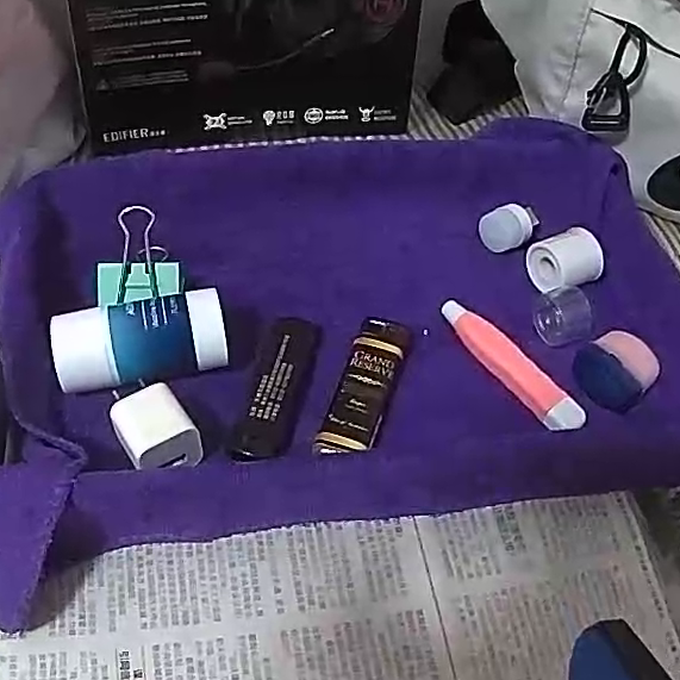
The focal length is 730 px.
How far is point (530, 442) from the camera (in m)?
0.268
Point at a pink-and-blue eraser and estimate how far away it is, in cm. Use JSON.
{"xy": [615, 367], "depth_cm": 31.1}
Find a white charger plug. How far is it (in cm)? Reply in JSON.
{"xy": [156, 428], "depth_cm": 28.5}
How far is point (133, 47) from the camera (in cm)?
38.5
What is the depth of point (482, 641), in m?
0.261
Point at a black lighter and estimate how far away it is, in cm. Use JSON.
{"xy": [273, 390], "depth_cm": 31.3}
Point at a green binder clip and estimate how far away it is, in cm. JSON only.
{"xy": [141, 270], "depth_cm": 34.7}
